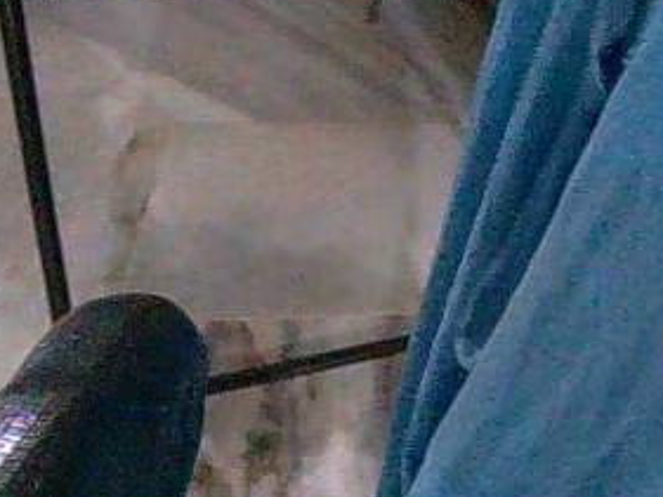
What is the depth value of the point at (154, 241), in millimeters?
1022 millimeters.
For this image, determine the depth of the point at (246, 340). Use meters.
0.956 meters.
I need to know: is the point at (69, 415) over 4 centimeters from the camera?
Yes.
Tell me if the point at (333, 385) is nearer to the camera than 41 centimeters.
No.
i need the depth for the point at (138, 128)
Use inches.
44.4 inches.
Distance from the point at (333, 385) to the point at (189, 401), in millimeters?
854 millimeters.
